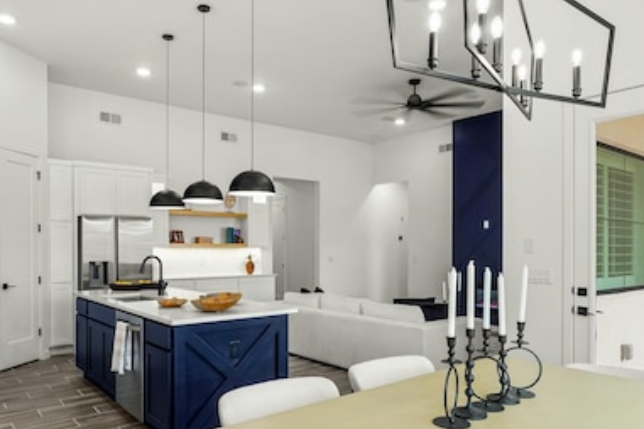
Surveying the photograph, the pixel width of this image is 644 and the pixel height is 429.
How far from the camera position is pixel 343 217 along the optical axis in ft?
32.7

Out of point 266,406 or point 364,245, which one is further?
point 364,245

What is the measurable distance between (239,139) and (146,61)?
2699 millimetres

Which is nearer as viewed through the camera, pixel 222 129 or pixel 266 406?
pixel 266 406

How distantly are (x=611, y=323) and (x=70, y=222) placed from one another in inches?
235

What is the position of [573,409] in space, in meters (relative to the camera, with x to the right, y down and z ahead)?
(0.90, 0.71, 1.79)

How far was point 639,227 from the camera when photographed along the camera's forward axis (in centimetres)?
366

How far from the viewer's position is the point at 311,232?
9729 mm

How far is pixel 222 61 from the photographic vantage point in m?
6.07

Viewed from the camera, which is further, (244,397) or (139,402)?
(139,402)

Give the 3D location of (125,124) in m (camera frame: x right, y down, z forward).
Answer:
(-2.89, -1.31, 7.42)

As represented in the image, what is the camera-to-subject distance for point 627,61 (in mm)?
3329

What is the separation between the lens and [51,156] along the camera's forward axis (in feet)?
22.0

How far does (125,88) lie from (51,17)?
214cm

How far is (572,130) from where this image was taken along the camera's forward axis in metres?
3.56

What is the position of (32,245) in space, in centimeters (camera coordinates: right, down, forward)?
(-339, 38, 579)

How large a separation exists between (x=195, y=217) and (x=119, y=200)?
1549 mm

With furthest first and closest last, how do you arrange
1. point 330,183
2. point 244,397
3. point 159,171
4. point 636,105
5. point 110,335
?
point 330,183 > point 159,171 > point 110,335 > point 636,105 > point 244,397

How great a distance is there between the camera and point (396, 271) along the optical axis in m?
10.3

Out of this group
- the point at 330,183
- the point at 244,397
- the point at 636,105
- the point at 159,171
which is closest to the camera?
the point at 244,397

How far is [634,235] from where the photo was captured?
3.65 metres

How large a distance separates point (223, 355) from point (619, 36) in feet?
11.1

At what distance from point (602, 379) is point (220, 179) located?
6.91 m
